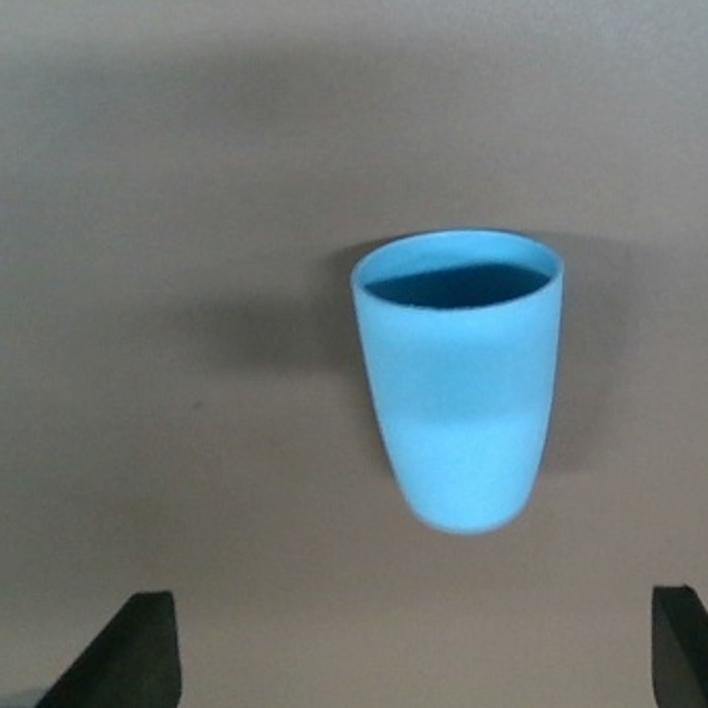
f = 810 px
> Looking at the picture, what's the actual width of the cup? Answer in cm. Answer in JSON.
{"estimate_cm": 6.9}
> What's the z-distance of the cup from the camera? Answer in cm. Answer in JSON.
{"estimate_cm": 28.6}
